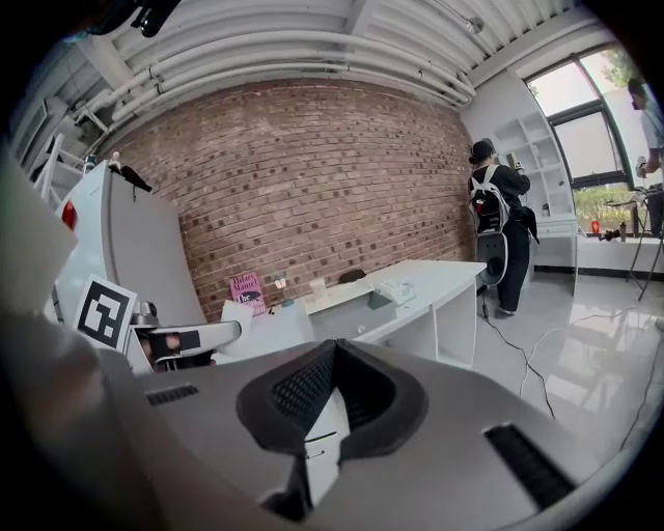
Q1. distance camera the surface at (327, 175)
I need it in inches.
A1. Estimated at 38.3 in.

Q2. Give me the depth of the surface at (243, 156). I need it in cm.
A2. About 81.4 cm.

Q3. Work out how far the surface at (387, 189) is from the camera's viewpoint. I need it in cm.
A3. About 110.4 cm.

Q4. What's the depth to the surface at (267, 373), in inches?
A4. 2.4 in.

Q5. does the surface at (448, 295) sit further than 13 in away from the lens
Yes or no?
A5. yes

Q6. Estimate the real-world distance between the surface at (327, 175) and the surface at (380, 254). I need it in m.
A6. Roughly 0.659 m in a straight line.

